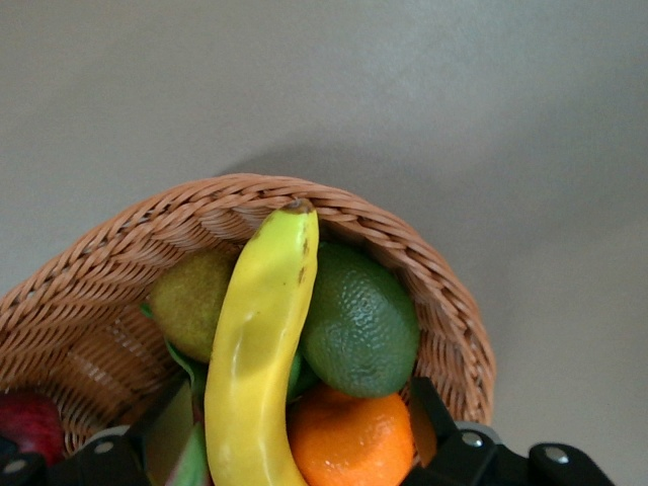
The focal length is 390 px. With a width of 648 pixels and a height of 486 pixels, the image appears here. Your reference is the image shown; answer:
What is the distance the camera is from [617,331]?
0.266m

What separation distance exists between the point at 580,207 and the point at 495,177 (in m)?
0.059

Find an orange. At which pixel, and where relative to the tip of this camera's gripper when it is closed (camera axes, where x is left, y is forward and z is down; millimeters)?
(354, 439), offset (-26, 40, 43)

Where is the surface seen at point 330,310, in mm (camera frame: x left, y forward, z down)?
(-2, 192, 32)

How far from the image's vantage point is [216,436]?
6.83 inches

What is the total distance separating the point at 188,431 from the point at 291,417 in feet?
0.275

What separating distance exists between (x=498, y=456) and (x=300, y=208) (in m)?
0.111

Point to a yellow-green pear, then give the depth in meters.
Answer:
(193, 304), 0.198 meters

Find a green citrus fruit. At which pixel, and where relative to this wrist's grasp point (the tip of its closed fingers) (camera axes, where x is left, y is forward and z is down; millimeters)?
[358, 319], offset (-26, 25, -24)

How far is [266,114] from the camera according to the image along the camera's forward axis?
0.237m

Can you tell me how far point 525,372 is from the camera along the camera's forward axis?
0.893ft

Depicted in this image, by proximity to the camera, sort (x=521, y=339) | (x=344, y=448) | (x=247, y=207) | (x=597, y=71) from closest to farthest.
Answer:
(x=247, y=207) < (x=344, y=448) < (x=597, y=71) < (x=521, y=339)

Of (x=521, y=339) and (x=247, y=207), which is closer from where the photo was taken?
(x=247, y=207)

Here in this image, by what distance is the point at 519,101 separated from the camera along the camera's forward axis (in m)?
0.235

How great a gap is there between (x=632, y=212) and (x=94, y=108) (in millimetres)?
343

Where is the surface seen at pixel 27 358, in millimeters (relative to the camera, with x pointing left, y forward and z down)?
(173, 224, 66)

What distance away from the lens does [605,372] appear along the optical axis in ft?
0.893

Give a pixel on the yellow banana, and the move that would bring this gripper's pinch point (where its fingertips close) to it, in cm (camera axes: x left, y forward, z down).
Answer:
(257, 354), offset (1.9, 0.6, -1.2)

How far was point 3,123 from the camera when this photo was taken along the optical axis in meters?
0.235

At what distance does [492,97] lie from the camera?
0.770 feet

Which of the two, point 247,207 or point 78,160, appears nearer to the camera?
point 247,207
